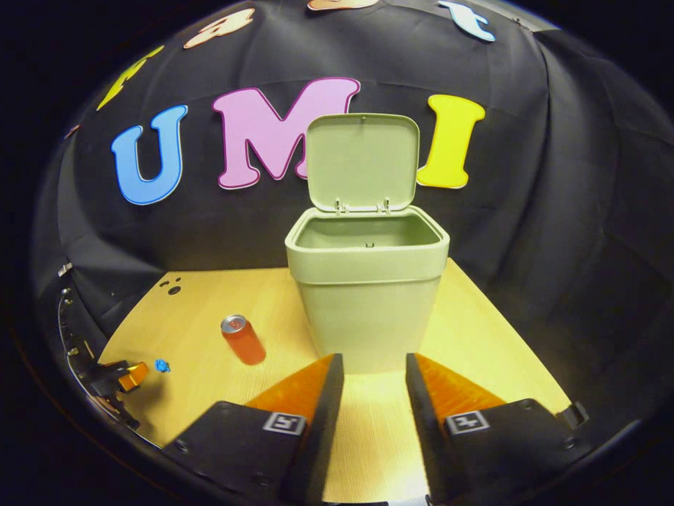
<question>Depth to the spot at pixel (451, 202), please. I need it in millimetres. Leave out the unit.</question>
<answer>597</answer>
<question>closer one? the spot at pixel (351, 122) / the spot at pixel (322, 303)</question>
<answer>spot at pixel (322, 303)</answer>
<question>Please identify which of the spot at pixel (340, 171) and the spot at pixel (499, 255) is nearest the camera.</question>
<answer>spot at pixel (340, 171)</answer>
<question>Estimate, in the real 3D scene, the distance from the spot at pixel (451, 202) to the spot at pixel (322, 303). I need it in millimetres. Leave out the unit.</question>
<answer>525</answer>
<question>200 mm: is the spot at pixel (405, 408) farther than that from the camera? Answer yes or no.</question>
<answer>yes</answer>
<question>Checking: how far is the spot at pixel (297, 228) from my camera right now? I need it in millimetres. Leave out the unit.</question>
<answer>314</answer>
